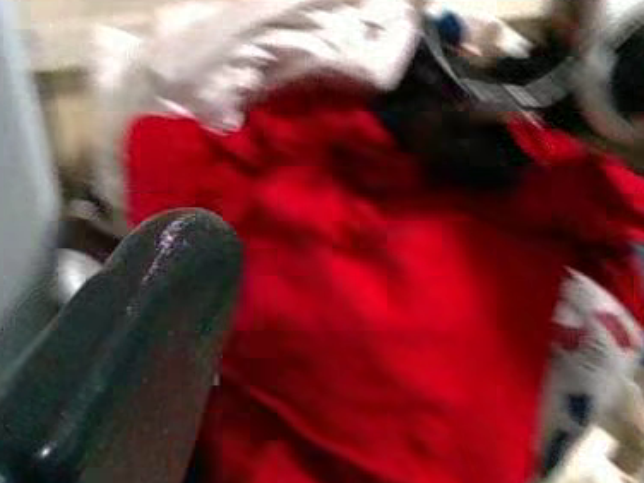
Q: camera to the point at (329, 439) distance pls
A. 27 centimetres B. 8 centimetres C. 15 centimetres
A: A. 27 centimetres
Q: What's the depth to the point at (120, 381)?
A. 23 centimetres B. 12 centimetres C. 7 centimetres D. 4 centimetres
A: C. 7 centimetres
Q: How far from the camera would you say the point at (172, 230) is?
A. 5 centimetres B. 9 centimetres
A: B. 9 centimetres
